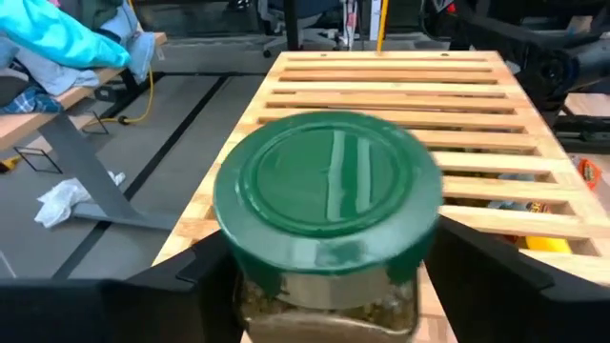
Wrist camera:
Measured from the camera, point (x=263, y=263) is 2.3 inches away.
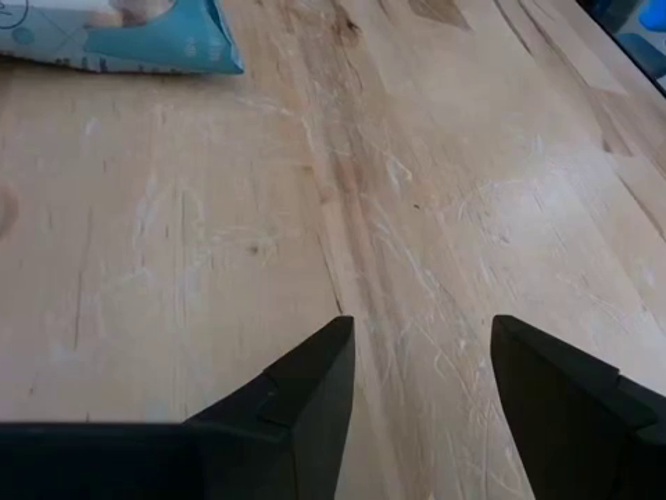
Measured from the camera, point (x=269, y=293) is 4.9 inches away.
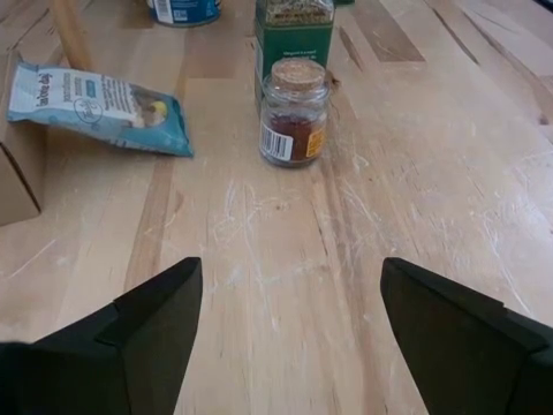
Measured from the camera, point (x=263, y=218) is 8.5 inches away.
